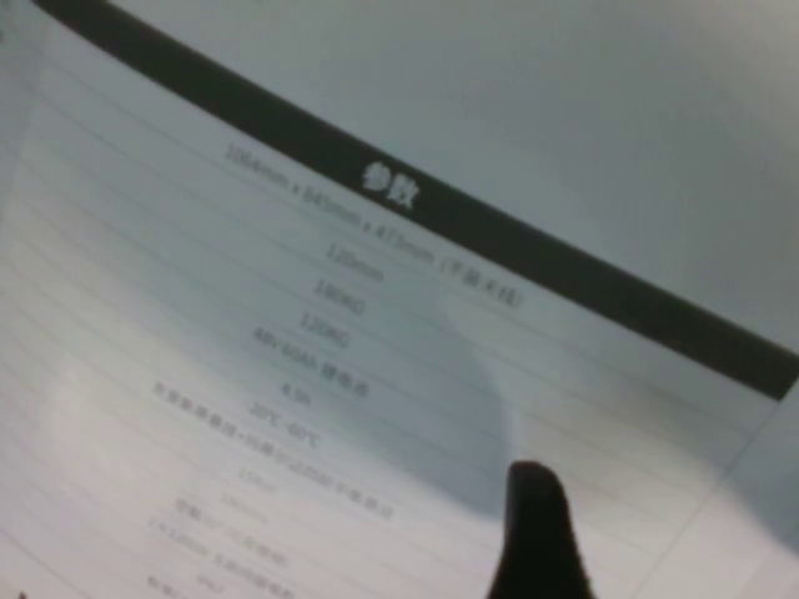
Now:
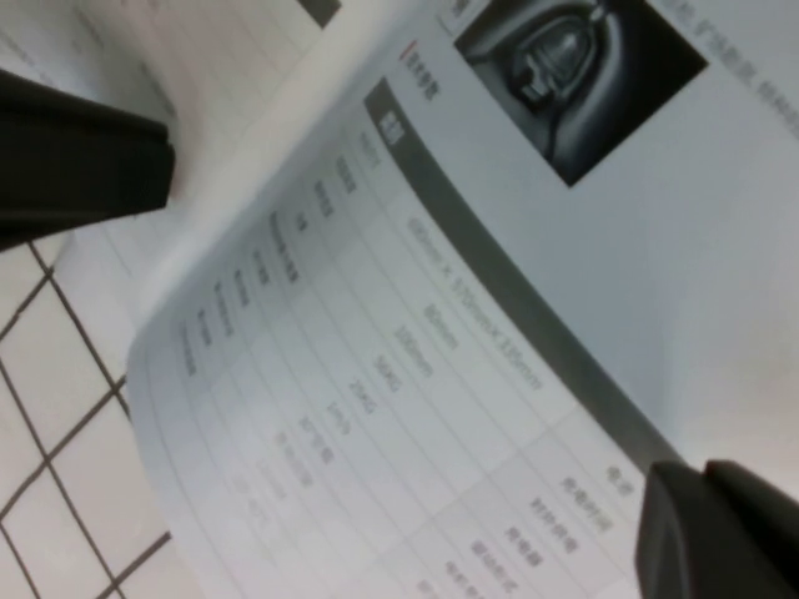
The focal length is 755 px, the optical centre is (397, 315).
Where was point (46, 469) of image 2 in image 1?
out of view
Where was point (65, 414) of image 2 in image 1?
out of view
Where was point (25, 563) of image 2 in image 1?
out of view
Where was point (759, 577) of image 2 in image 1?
on the gripper
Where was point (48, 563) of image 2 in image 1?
out of view
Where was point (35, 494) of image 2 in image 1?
out of view
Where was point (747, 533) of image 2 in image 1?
on the gripper
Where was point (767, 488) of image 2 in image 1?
on the gripper
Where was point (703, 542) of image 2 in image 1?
on the gripper
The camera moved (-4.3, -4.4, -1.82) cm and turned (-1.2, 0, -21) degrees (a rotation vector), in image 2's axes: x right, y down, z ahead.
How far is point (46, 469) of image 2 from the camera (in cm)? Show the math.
In image 1: out of view, so can't triangulate
Depth ≈ 28.8 cm
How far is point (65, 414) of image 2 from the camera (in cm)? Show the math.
In image 1: out of view, so can't triangulate
Depth ≈ 27.9 cm
